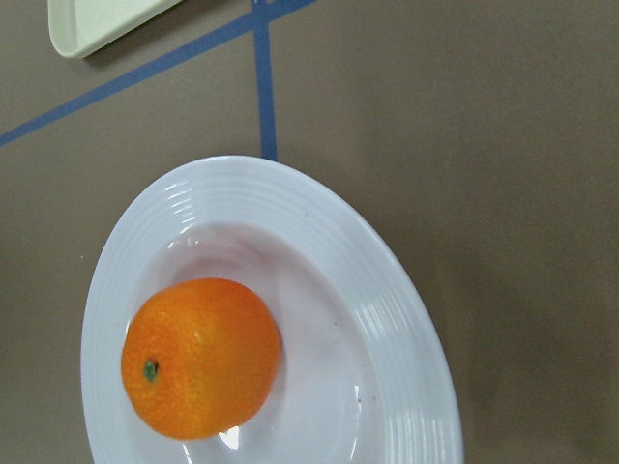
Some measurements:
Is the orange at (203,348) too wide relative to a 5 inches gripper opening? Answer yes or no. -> no
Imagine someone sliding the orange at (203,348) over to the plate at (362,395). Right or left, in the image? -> right
